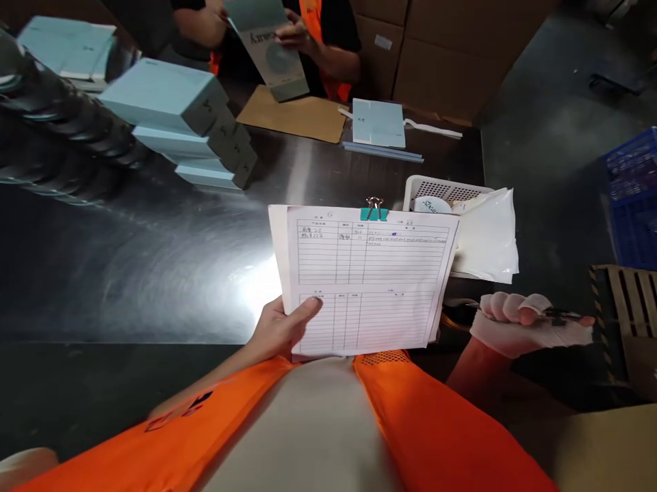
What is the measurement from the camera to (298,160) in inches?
104.74

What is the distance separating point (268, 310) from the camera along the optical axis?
0.330 meters

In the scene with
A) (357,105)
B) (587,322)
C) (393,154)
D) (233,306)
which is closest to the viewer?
(587,322)

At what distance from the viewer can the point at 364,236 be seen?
27.7cm

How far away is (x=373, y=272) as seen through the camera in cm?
29.6

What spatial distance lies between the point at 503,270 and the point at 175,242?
90.4 cm

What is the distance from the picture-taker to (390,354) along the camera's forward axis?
1.095 ft

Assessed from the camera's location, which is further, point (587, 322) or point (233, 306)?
point (233, 306)

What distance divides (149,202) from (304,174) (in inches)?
89.78

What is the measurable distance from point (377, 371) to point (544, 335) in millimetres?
206

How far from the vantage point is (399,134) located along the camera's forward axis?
2.691 feet

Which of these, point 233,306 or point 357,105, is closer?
point 233,306

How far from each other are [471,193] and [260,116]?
798mm

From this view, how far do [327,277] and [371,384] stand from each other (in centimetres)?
17.0

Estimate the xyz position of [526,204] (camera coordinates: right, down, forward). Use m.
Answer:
(1.673, -0.484, 1.470)

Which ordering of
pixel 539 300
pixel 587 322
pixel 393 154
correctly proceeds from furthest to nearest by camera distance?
pixel 393 154 > pixel 539 300 > pixel 587 322

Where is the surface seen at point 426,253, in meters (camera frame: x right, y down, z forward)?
(0.134, 0.013, 0.279)

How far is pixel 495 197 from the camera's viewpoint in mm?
528

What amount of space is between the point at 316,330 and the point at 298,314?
2.12 inches

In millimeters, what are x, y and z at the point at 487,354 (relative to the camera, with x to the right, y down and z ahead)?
(196, 185, 227)

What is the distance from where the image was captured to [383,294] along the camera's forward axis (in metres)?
0.309

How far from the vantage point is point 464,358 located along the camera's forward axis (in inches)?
10.55
